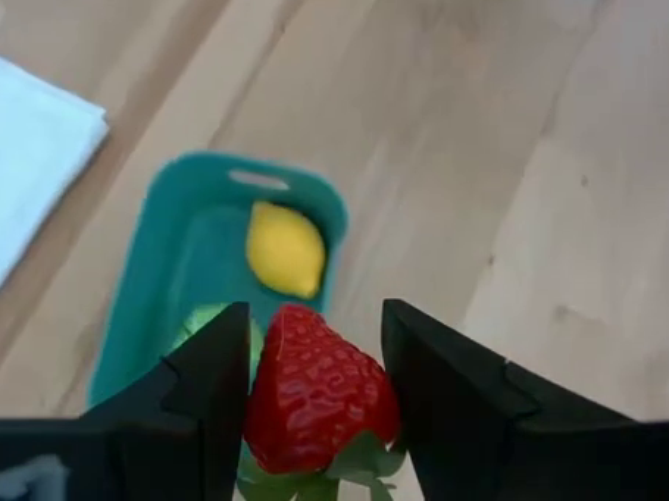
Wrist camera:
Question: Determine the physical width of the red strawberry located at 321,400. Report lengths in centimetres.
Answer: I'd put it at 2.5 centimetres.

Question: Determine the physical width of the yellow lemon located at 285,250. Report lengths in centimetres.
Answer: I'd put it at 4.2 centimetres.

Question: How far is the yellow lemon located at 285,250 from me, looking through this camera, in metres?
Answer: 0.255 metres.

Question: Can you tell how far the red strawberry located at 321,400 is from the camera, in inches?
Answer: 3.3 inches or so.

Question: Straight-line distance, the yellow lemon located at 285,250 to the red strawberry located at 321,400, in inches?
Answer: I get 6.8 inches.

